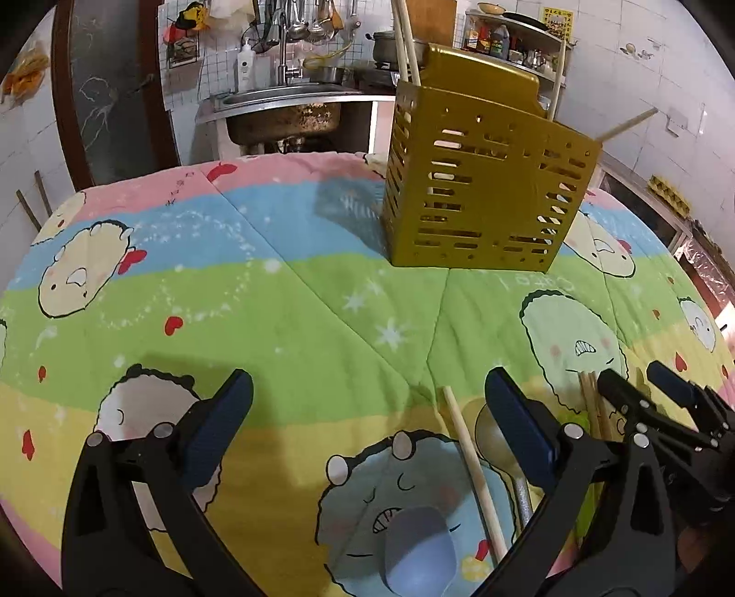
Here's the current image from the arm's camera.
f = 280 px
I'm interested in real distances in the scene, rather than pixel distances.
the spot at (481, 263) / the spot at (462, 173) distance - 3.2 inches
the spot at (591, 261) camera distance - 9.3 inches
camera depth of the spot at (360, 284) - 7.4 inches
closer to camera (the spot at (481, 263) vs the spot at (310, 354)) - The spot at (310, 354)
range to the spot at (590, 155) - 5.6 inches
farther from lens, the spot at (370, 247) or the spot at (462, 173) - The spot at (370, 247)
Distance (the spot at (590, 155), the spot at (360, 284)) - 7.8 inches
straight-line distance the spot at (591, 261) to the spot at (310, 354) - 11.6 inches
